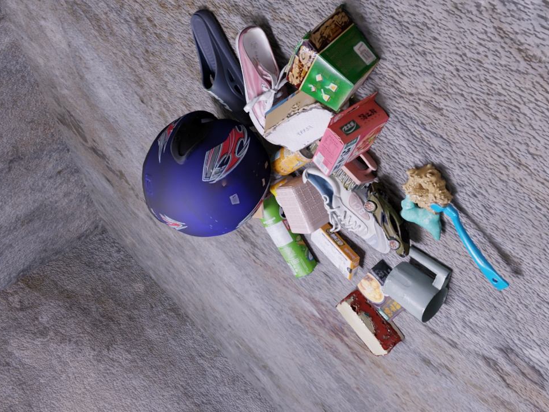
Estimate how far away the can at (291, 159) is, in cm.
112.4
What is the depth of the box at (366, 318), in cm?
129.8
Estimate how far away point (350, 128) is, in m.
0.87
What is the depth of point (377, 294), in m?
1.16
